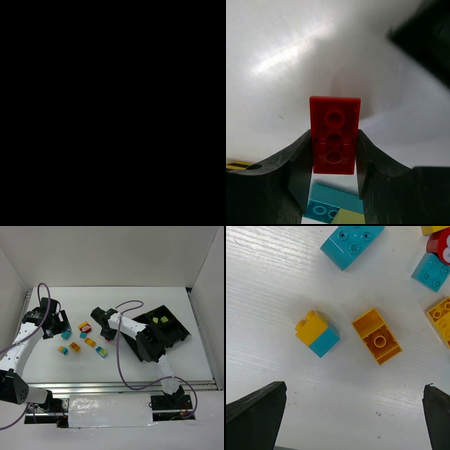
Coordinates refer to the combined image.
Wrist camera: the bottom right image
- how far ahead of the gripper tips is the yellow-and-cyan brick near (316, 332) along its axis
- Approximately 11.7 centimeters.
- distance left right from fingers to the orange brick near (377, 336)?
- 2.0 centimeters to the right or so.
- Which way is the small cyan brick near (432, 272) from the fingertips, left or right, and how far?
- 8.1 centimeters to the right.
- Along the gripper's pointing direction, how far is the fingertip plane from the small cyan brick near (432, 272)?
- 17.4 centimeters or so.
- Should the end effector go left or right so it's aligned with the yellow-and-cyan brick near (316, 332)?
- Looks like left.
- How far off is the orange brick near (377, 336) from whoever took this picture?
- Roughly 27.7 centimeters from the viewpoint.
